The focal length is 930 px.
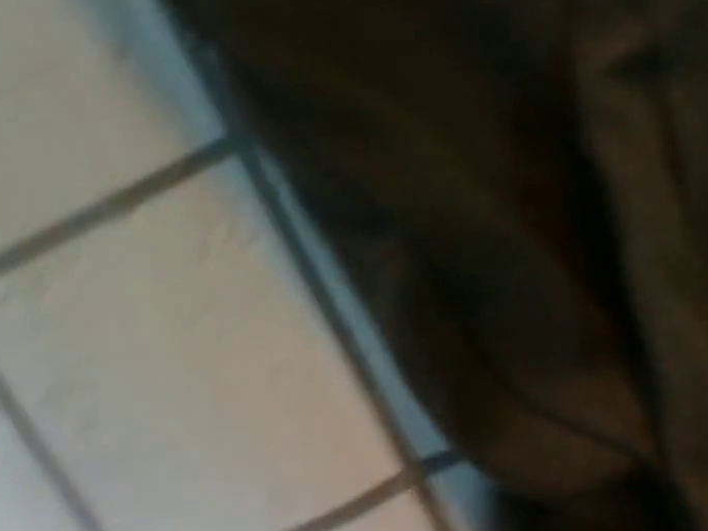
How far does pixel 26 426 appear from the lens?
11.2cm

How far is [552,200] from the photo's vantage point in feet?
0.34

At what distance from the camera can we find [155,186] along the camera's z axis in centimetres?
10.5

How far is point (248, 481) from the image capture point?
114 mm

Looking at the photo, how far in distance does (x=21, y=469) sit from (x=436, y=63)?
6.9 cm

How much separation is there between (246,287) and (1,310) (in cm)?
3.0

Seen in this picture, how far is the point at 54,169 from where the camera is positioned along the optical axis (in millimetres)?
106

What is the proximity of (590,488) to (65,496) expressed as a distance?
2.48 inches

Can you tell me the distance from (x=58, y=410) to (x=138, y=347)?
13 mm

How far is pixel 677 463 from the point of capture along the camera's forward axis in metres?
0.10

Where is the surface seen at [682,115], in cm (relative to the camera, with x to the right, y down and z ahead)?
(3.5, -1.6, 10.2)

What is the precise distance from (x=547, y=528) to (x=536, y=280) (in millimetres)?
29

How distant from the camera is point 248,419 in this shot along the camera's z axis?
0.367ft

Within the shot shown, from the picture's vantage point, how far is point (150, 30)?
10.0cm

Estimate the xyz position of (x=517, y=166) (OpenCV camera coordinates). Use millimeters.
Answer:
(18, -11, 102)

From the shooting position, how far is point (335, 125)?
0.10 meters

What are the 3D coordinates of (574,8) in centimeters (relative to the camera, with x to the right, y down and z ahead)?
(2.3, -2.7, 9.9)
